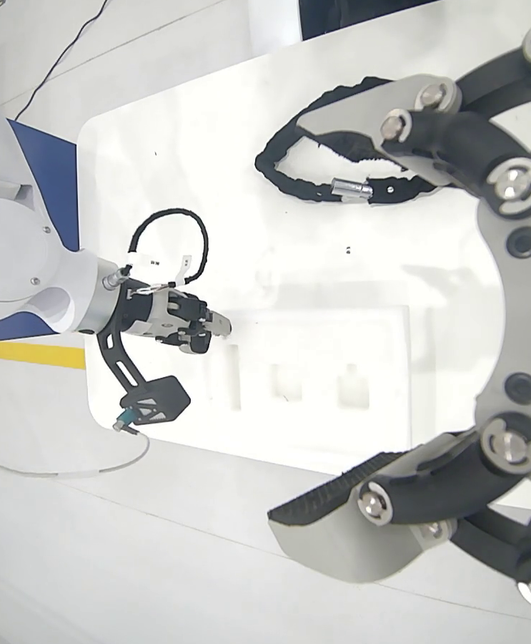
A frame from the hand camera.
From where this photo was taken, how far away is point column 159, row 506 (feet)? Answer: 4.8 ft
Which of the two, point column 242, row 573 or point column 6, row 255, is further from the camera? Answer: point column 242, row 573
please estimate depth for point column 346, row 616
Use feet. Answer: 3.7 ft
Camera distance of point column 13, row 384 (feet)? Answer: 6.3 ft
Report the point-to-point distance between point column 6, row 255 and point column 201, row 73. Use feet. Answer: 4.3 ft
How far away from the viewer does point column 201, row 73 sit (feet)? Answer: 4.0 ft
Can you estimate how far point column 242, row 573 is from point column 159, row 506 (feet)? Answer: 1.4 ft
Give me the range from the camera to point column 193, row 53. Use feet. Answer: 4.0 ft
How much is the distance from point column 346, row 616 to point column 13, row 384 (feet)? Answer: 6.4 ft
